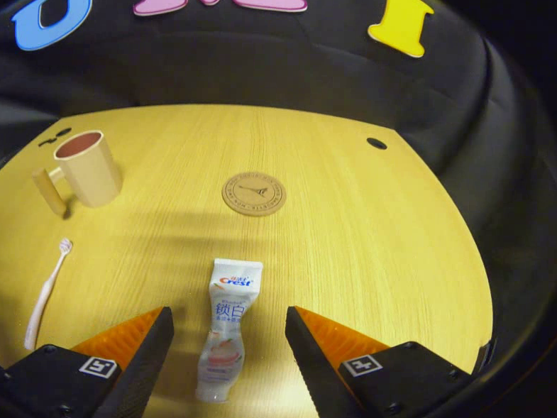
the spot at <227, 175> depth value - 0.335 m
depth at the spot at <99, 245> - 0.203 m
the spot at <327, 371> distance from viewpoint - 0.073 m
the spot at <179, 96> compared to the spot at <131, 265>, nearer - the spot at <131, 265>
